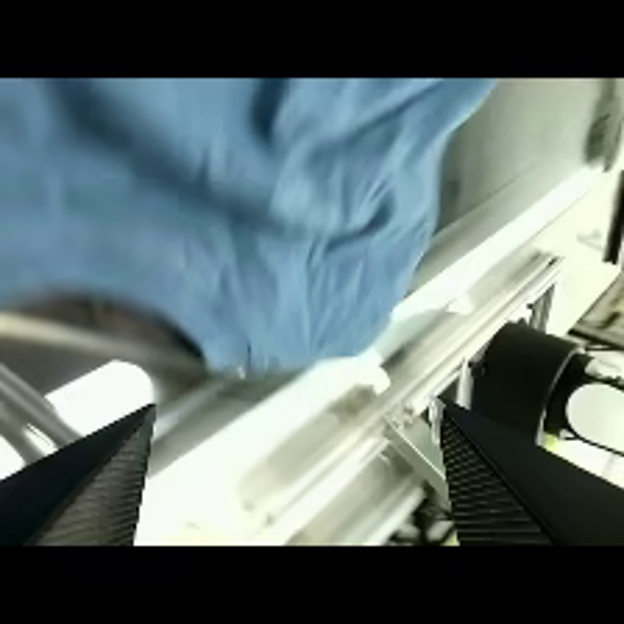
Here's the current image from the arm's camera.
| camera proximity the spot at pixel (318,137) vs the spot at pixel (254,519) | The spot at pixel (318,137). |
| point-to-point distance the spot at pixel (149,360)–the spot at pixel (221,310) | 4.7 cm. |
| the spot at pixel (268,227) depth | 36.9 cm. |
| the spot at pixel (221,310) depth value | 36.6 cm. |
